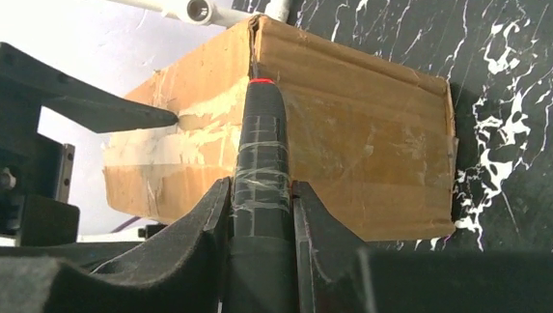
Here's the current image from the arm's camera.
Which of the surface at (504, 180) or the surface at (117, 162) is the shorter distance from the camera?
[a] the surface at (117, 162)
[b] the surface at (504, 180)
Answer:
b
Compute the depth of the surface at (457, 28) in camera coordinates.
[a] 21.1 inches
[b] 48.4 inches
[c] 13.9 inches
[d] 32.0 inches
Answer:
c
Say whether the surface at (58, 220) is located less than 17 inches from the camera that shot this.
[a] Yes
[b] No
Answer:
a
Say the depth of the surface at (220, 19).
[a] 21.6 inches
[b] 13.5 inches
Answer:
a
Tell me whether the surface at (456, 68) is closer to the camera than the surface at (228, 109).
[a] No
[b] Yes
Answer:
a
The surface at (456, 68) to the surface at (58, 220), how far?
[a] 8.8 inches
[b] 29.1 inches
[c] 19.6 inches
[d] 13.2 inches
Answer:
d
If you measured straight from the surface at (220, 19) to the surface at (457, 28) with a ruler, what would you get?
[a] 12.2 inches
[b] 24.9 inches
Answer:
a
